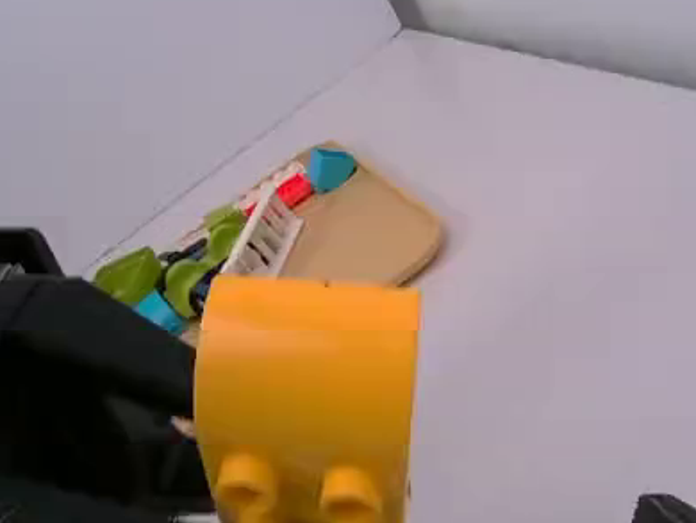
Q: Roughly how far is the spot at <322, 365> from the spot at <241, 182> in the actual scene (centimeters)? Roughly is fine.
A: About 67 centimeters.
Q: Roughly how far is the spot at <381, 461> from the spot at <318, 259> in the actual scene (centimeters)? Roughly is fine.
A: About 45 centimeters.
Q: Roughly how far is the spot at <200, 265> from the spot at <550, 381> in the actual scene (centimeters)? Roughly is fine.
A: About 32 centimeters.
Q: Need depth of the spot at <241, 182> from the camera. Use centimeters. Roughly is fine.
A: About 75 centimeters.
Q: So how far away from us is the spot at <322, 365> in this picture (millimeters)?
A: About 99 millimeters.
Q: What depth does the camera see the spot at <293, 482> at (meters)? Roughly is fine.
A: About 0.10 meters.
